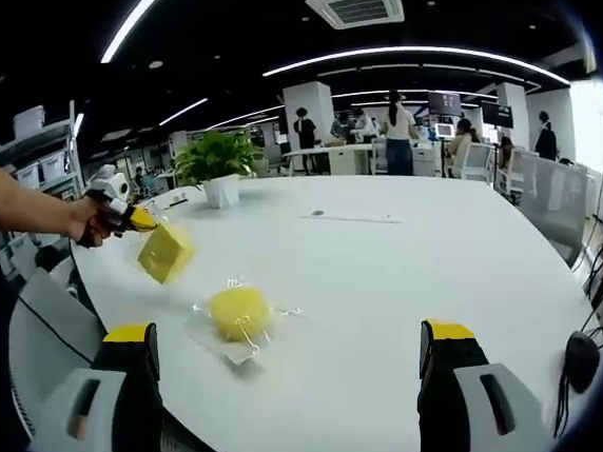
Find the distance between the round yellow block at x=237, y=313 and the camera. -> 248 mm.
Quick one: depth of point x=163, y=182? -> 5092 mm.
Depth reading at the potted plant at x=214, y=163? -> 791 mm.
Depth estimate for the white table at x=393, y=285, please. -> 313 mm.
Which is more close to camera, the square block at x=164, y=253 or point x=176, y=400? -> Point x=176, y=400.
